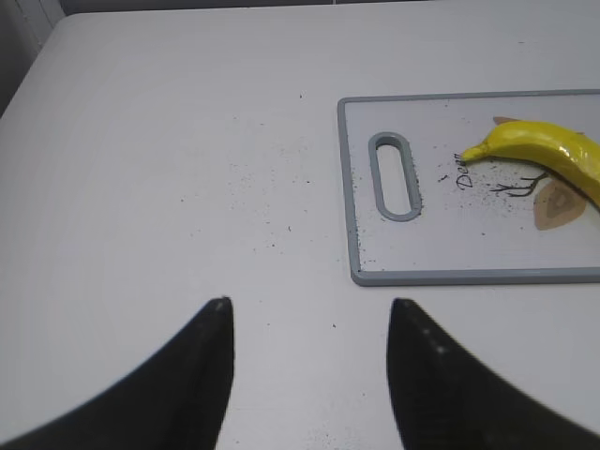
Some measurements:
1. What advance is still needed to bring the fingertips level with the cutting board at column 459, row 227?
approx. 26.4 cm
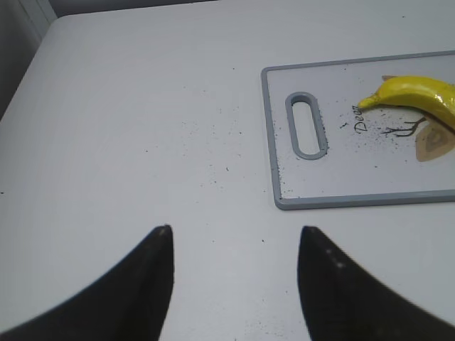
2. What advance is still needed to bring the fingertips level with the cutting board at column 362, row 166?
approx. 25.8 cm
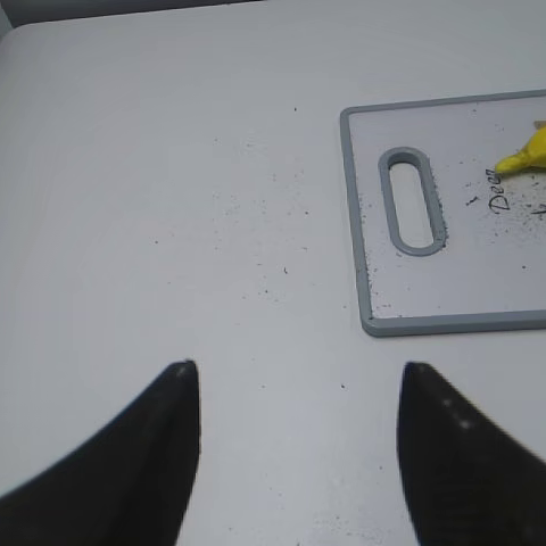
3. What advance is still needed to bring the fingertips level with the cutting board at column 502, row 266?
approx. 25.7 cm
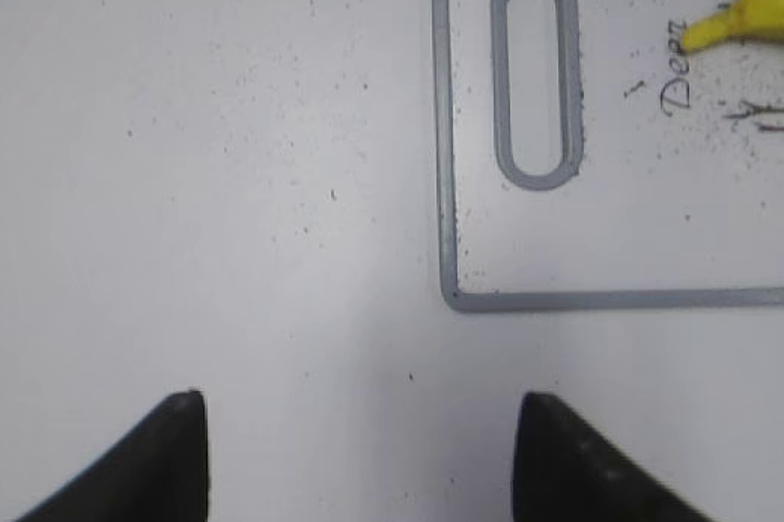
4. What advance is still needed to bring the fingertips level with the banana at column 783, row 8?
approx. 23.9 cm
